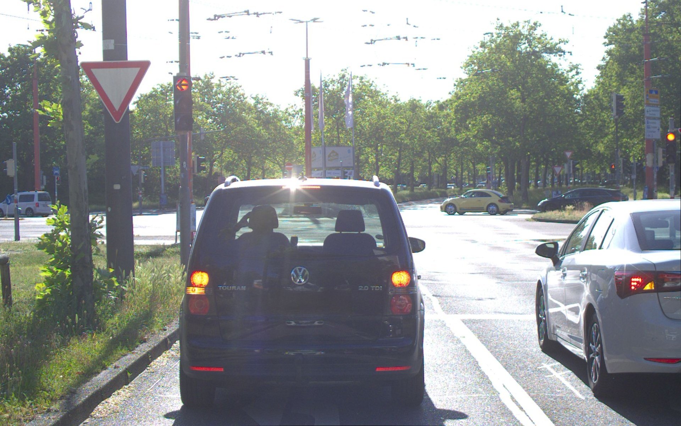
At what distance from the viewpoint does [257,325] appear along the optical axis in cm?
798

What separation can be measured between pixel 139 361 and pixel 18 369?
1.60 meters

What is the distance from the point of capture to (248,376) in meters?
7.98

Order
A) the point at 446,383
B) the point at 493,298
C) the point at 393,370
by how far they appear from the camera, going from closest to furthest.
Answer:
the point at 393,370 → the point at 446,383 → the point at 493,298

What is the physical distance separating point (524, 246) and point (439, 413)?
2757 cm

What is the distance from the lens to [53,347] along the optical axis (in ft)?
31.7

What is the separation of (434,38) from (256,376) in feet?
104

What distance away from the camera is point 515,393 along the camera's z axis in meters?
9.27

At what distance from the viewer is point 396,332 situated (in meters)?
8.00

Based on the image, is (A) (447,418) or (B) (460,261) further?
(B) (460,261)

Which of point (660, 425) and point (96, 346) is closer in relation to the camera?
point (660, 425)

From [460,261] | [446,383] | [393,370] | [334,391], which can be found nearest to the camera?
[393,370]

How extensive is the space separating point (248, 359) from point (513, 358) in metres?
4.12

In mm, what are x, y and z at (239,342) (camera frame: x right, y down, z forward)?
(-641, 858, 7857)

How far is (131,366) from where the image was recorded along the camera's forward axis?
9864mm

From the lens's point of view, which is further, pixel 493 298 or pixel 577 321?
pixel 493 298

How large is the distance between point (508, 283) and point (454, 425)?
13.2 metres

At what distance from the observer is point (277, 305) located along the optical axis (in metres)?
8.06

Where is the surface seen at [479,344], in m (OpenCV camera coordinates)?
(1.43, 1.36, 12.34)

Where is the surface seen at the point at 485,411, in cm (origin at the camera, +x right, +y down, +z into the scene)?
(105, 143, 867)

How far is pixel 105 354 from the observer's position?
1027 cm

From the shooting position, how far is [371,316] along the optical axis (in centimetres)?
801

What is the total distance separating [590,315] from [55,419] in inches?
168
